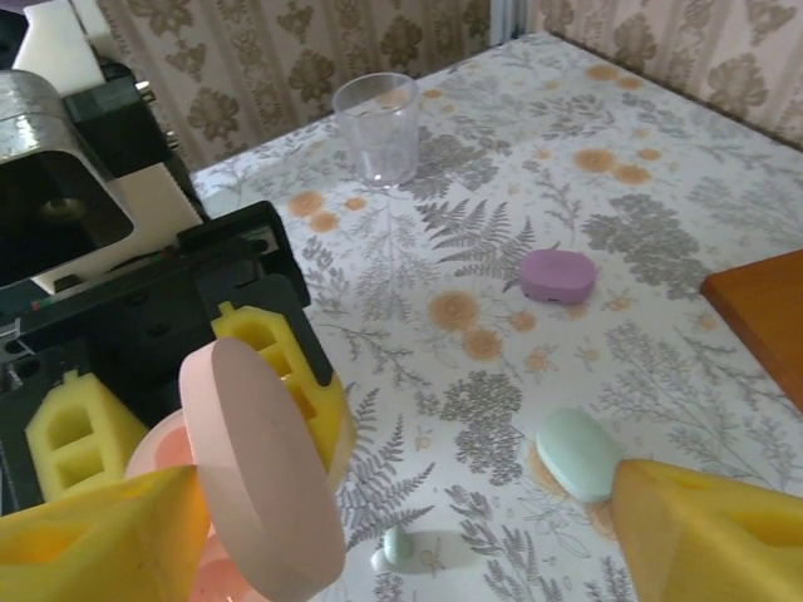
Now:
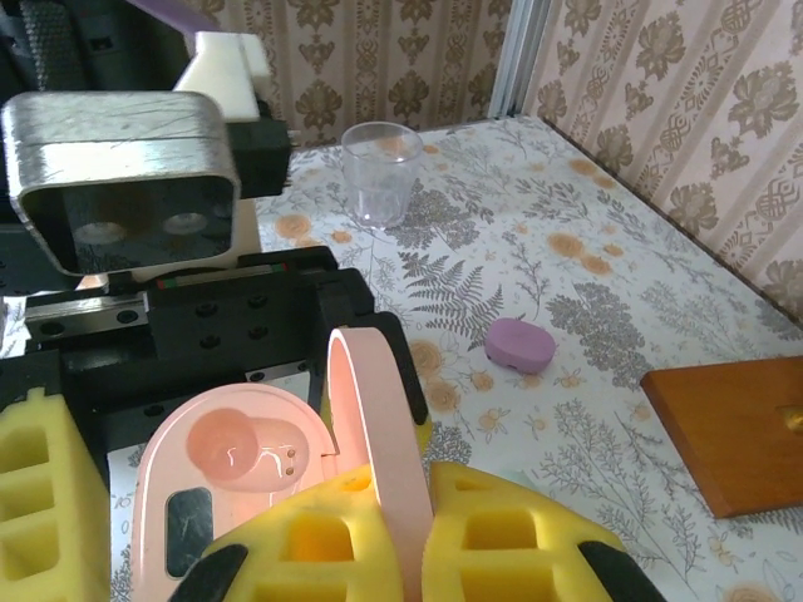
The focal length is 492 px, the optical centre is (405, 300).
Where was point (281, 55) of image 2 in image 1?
[262, 33]
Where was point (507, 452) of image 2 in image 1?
[560, 389]
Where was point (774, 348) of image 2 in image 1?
out of view
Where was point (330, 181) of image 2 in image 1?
[336, 150]
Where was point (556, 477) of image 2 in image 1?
[618, 407]
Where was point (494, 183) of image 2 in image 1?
[507, 113]
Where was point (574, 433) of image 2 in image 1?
[631, 357]
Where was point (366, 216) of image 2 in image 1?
[377, 176]
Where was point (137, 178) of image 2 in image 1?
out of view
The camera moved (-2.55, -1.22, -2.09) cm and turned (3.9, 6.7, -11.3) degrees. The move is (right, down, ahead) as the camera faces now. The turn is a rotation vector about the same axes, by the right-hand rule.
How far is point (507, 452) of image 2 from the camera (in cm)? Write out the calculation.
In image 1: (560, 389)
Lens distortion: small
Corrected for the turn = (560, 389) rotated by (-3.9, -6.7, 11.3) degrees = (478, 444)
Disparity in x = 478 − 507 = -29 px
Pixels from centre = 478 − 405 = 73 px
Depth = (focal length × move right − pixels from centre × move ahead) ÷ disparity = (492 × (-2.55) − 73 × (-2.09)) ÷ (-29) = (-1254.6 − (-152.57)) ÷ (-29) = -1102.03 ÷ (-29) = 38.0 cm
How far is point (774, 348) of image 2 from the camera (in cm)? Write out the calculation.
In image 1: out of view, so can't triangulate
Depth ≈ 47.5 cm
